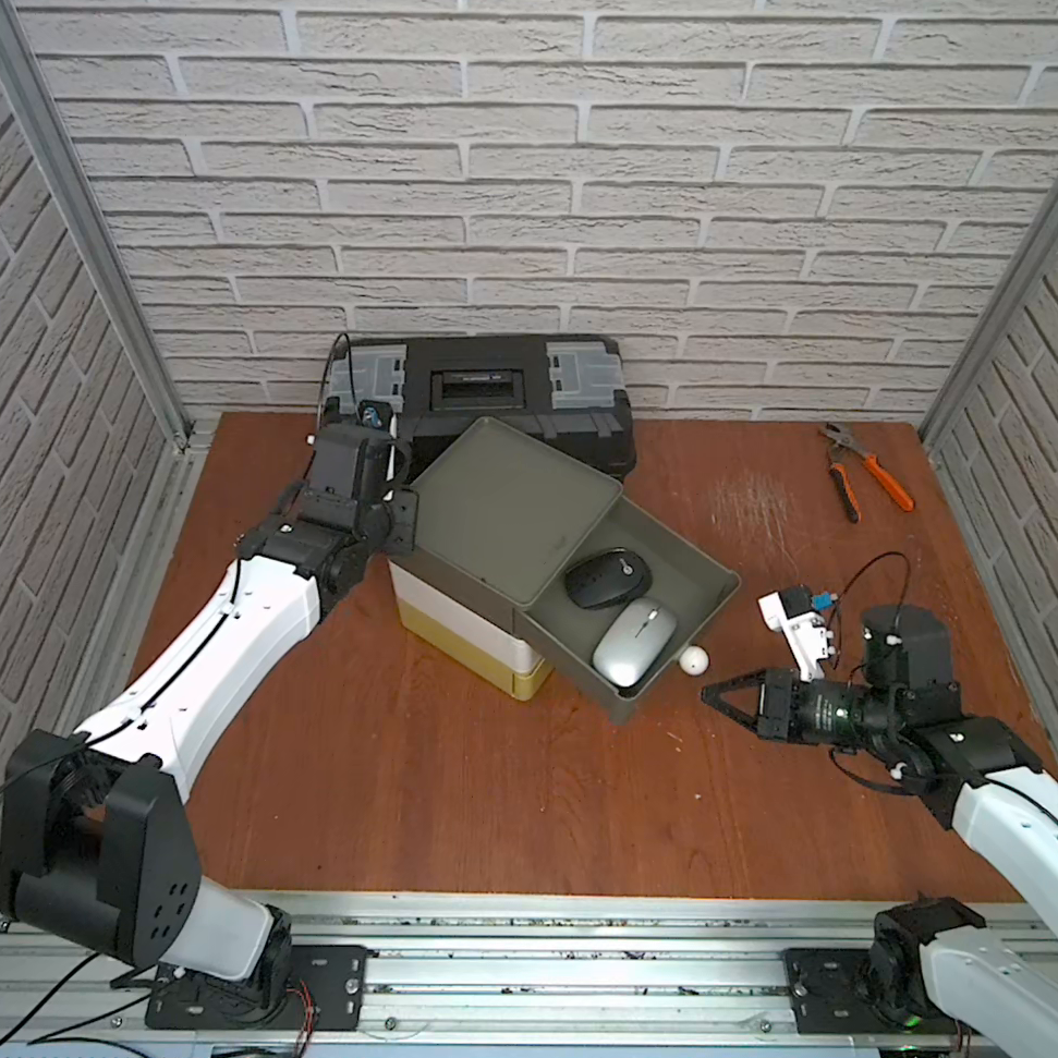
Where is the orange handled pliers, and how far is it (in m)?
(838, 459), 1.197 m
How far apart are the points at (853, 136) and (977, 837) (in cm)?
75.9
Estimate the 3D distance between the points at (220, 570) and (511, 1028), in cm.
65.7
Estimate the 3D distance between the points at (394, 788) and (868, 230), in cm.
90.0
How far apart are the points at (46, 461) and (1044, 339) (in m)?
1.243
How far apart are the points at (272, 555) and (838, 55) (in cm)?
78.4
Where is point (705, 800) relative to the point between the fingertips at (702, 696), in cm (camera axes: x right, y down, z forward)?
2.5, 13.6, 8.9
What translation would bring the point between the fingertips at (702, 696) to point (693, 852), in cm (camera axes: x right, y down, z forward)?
0.3, 17.9, 5.4
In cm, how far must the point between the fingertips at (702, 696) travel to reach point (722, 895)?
21.6
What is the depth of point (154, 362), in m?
1.146
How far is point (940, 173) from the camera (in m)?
0.949
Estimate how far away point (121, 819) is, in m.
0.418
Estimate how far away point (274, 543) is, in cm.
59.6
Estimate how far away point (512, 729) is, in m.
0.927
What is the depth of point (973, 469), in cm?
117.6
